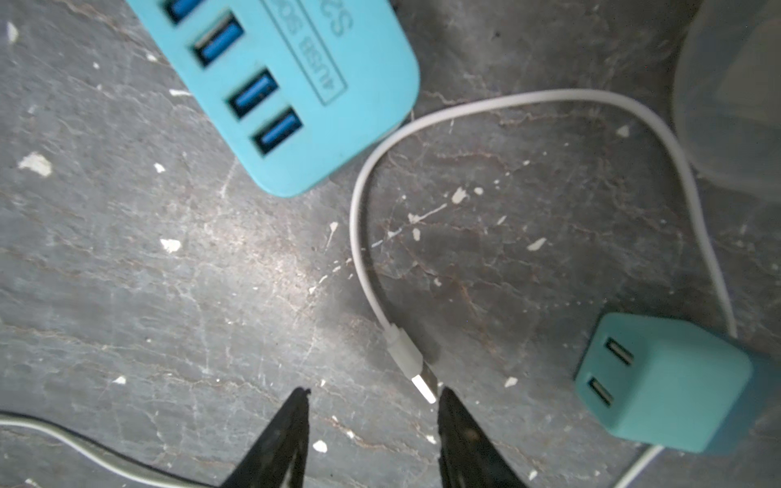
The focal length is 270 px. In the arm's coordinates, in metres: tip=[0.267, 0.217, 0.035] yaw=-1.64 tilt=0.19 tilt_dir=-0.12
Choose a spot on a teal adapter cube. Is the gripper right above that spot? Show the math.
Teal adapter cube: pixel (659, 380)
Spot straight below the gripper: (377, 350)
Offset right in the picture ≈ 0.098 m
Offset up in the picture ≈ 0.008 m (measured parallel to the ground, though from here the point appears below the landing spot)
Picture right, in the arm's axes = (cos(yaw), sin(yaw)) = (cos(-1.64), sin(-1.64)) = (-0.069, -0.998)
Picture up, in the arm's axes = (-sin(yaw), cos(yaw)) = (0.998, -0.069)
Move = offset right · picture right + offset up · picture up = 0.098 · (-0.069, -0.998) + 0.008 · (0.998, -0.069) = (0.001, -0.098) m
Target = tip + move = (0.267, 0.217) + (0.001, -0.098) = (0.268, 0.119) m
Distance to move = √(0.001² + (-0.098)²) = 0.098 m
Lined up (within 0.02 m)? 0.098 ≥ 0.02, so no
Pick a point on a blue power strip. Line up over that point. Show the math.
Blue power strip: pixel (296, 84)
Spot straight below the gripper: (377, 350)
Offset right in the picture ≈ -0.020 m
Offset up in the picture ≈ 0.091 m
Picture right, in the arm's axes = (cos(yaw), sin(yaw)) = (cos(-1.64), sin(-1.64)) = (-0.069, -0.998)
Picture up, in the arm's axes = (-sin(yaw), cos(yaw)) = (0.998, -0.069)
Move = offset right · picture right + offset up · picture up = -0.020 · (-0.069, -0.998) + 0.091 · (0.998, -0.069) = (0.092, 0.014) m
Target = tip + move = (0.267, 0.217) + (0.092, 0.014) = (0.359, 0.231) m
Distance to move = √(0.092² + 0.014²) = 0.093 m
Lined up to begin with (within 0.02 m)? 0.093 ≥ 0.02, so no
